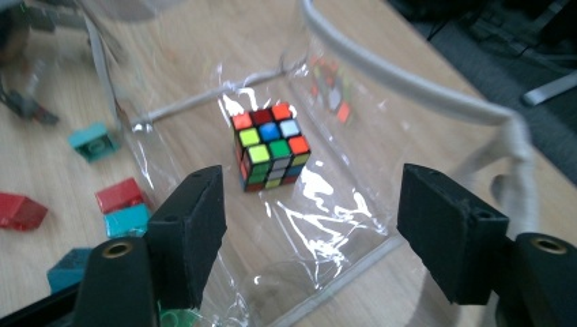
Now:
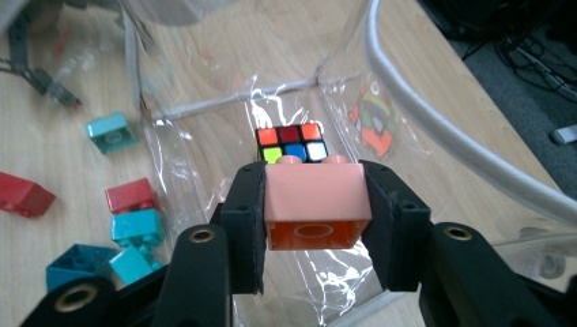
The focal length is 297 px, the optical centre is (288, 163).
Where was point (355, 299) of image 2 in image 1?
[347, 260]
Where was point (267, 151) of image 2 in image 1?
[243, 135]
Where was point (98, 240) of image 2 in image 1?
[94, 241]
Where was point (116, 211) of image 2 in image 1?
[107, 211]
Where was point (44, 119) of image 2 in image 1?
[25, 138]
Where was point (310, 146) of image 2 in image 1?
[283, 125]
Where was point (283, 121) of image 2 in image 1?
[256, 109]
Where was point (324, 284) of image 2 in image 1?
[315, 252]
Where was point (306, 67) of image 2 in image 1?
[271, 58]
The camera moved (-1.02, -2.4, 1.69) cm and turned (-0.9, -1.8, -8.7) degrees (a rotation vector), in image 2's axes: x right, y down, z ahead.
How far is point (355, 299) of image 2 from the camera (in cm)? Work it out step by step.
Same point in image 1: (347, 260)
Lens distortion: small
Corrected for the turn = (347, 260) rotated by (0.9, 1.8, 8.7) degrees = (341, 264)
Disparity in y = 264 - 299 = -35 px
Pixels from centre = 264 - 163 = 101 px
Depth = (focal length · move down - pixels from centre · move ahead) / disparity = (297 · (-2.4) - 101 · 1.69) / (-35) = (-712.8 - 170.69) / (-35) = -883.49 / (-35) = 25.2 cm
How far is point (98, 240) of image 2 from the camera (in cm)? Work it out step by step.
Same point in image 1: (94, 241)
Lens distortion: small
Corrected for the turn = (94, 241) rotated by (0.9, 1.8, 8.7) degrees = (99, 206)
Disparity in y = 206 - 240 = -34 px
Pixels from centre = 206 - 163 = 43 px
Depth = (focal length · move down - pixels from centre · move ahead) / disparity = (297 · (-2.4) - 43 · 1.69) / (-34) = (-712.8 - 72.67) / (-34) = -785.47 / (-34) = 23.1 cm
